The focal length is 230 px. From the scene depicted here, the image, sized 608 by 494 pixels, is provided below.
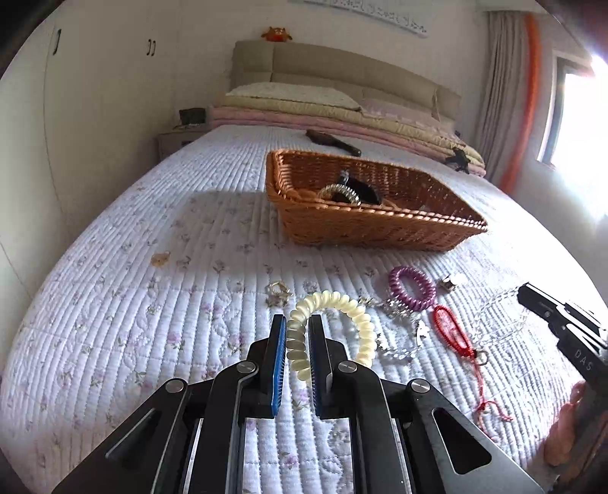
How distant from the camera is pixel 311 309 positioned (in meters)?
0.126

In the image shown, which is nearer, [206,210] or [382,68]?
[206,210]

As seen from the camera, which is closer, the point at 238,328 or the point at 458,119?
the point at 238,328

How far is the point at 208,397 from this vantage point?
63 millimetres

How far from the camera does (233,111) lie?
3.072 feet

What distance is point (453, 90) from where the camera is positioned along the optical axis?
136.5 centimetres

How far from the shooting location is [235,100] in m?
0.920

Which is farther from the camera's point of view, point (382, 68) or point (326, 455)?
point (382, 68)

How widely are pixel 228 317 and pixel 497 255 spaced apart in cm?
43.8

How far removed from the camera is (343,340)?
6.45 inches

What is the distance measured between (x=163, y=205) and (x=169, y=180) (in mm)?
106

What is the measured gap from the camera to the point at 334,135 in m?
0.986

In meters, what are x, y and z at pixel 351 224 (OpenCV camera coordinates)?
(0.050, -0.034, 0.219)

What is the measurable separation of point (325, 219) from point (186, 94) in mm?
1969

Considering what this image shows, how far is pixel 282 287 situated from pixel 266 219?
0.365 feet

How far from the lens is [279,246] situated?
9.60 inches

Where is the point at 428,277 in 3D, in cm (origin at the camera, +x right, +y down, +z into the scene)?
(14.4, 2.0, 23.3)

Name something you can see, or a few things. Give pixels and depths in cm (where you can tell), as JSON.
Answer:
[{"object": "cream coil band", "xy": [330, 326]}, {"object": "bed", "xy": [151, 304], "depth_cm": 16.2}]
